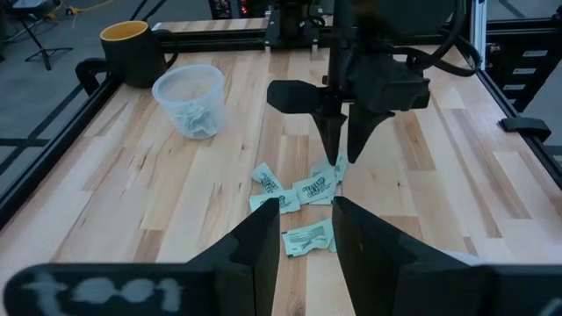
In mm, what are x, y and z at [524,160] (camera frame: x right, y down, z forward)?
(341, -1, 396)

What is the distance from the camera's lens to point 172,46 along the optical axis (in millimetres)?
673

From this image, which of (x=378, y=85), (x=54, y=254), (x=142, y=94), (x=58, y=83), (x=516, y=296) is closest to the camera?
(x=516, y=296)

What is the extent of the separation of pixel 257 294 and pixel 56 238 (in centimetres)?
41.2

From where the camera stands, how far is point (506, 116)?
18.22 inches

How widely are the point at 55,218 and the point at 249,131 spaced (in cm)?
29.5

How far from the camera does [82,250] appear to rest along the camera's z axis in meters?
0.34

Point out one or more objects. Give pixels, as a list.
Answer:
- overlapping sachet [344,158]

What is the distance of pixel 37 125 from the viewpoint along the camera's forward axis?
6.404 ft

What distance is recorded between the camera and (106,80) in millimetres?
584

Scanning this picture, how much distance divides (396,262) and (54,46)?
3826 millimetres

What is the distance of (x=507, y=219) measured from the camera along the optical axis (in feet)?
1.10

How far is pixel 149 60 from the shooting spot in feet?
1.79

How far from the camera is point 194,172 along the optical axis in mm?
417

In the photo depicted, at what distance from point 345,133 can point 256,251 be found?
0.41m

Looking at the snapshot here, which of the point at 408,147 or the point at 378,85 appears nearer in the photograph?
the point at 378,85

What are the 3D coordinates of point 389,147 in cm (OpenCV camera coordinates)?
(16.1, -2.0, 42.8)

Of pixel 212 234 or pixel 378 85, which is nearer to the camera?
pixel 378 85
